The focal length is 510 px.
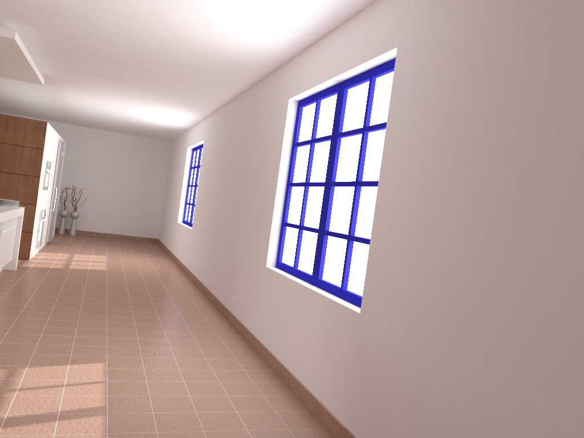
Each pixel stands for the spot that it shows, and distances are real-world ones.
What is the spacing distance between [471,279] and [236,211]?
12.4ft

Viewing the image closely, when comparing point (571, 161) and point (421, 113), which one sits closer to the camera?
point (571, 161)

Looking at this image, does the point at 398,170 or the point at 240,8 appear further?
the point at 240,8

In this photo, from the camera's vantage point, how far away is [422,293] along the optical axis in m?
2.22

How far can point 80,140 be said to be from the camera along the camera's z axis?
11.7m

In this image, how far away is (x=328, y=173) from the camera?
353 cm

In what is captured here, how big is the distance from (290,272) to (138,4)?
2251 millimetres

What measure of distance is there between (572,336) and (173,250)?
28.9 ft

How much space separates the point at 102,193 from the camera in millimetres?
11951

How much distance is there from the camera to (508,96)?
6.16 ft

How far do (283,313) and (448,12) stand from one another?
7.70 feet

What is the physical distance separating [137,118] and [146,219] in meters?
3.74

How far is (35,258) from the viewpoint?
7.47 m

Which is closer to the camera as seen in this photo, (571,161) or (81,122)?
(571,161)

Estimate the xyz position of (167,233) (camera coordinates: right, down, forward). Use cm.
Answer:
(-265, 31, 1081)

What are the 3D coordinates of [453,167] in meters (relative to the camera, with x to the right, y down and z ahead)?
(0.68, -0.22, 2.12)

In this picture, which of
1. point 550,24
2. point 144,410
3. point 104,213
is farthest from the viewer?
point 104,213

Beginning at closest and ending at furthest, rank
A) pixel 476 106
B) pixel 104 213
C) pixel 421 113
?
pixel 476 106
pixel 421 113
pixel 104 213

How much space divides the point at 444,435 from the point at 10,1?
4.17 meters

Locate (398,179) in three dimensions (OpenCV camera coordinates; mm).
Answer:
(531, -197, 2511)

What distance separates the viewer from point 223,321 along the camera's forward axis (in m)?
5.15

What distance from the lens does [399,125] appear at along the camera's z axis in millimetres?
2568

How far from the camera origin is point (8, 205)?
6106 mm
